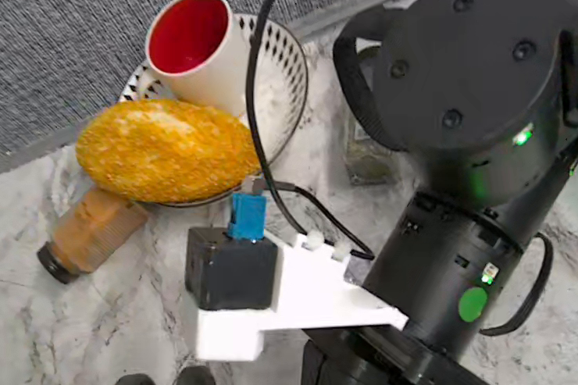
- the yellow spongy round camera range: 16.9 inches
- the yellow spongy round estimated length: 6.2 inches
